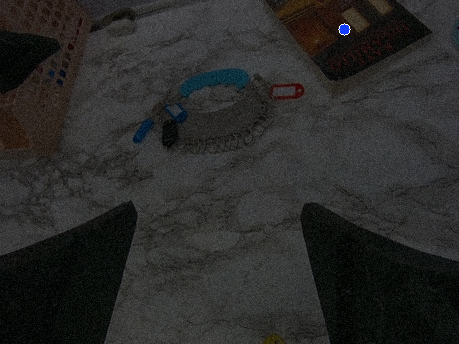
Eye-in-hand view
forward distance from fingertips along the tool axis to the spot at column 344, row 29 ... 0.290 meters.
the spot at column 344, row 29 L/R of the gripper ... Right.
